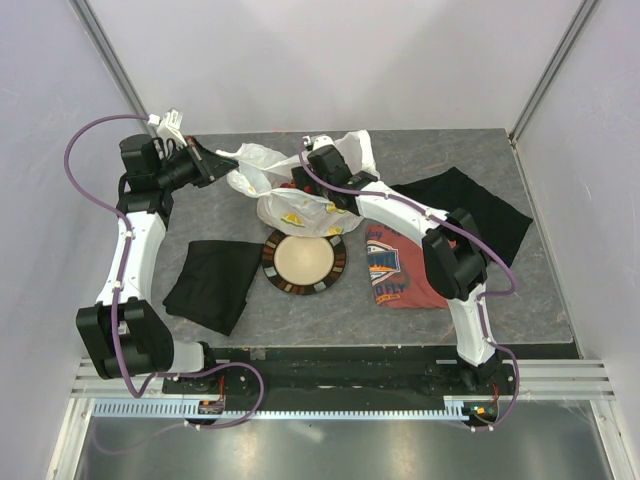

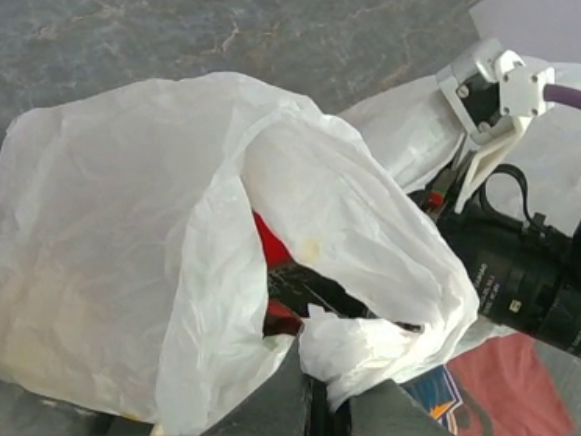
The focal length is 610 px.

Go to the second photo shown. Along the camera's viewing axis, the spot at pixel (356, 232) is 6 in out.
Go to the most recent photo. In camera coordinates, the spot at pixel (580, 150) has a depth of 13 in.
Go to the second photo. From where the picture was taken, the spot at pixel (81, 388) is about 13 in away.
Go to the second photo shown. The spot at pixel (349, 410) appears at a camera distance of 4 in.
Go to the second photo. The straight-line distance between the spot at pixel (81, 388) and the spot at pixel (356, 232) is 9 in.
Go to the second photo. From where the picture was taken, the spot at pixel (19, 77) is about 17 in away.
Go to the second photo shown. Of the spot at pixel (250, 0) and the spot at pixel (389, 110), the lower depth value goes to the spot at pixel (389, 110).
